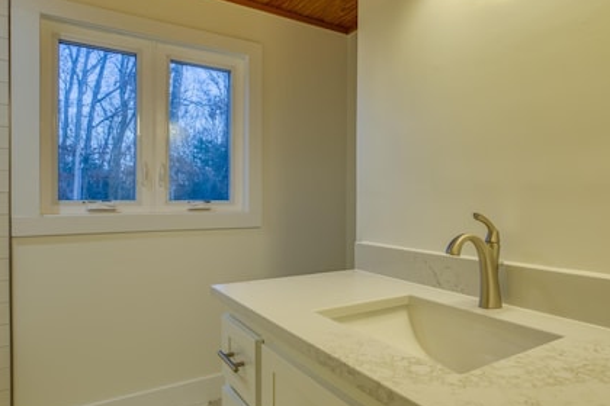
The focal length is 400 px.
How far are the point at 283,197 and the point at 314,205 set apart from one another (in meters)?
0.22

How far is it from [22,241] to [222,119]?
1.10 metres

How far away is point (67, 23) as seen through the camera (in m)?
1.97

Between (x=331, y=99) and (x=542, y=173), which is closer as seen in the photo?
(x=542, y=173)

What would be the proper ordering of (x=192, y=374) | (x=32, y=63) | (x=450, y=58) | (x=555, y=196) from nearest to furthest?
(x=555, y=196) < (x=450, y=58) < (x=32, y=63) < (x=192, y=374)

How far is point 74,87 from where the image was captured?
2.03m

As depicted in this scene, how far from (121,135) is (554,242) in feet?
6.49

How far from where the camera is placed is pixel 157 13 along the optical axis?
2098mm

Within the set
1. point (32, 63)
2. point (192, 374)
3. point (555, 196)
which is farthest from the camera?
point (192, 374)

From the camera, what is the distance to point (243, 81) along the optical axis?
2.35 metres

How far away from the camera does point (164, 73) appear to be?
2.17m

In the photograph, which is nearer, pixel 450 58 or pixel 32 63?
pixel 450 58

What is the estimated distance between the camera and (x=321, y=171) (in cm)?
256

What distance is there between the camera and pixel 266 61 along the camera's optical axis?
2370mm

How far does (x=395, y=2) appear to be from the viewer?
4.42ft

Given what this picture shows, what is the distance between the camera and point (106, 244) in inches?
79.5

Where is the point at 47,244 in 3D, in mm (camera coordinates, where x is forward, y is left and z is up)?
(1905, 1126, -181)

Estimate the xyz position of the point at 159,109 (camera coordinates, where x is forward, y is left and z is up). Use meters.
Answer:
(2.16, 0.74, 0.49)

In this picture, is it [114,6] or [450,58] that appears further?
[114,6]

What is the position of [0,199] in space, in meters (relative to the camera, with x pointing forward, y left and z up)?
(1.81, 1.25, 0.02)

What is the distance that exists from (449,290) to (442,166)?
0.37 meters

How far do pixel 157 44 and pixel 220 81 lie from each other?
0.36 m

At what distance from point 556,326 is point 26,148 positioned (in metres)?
2.07
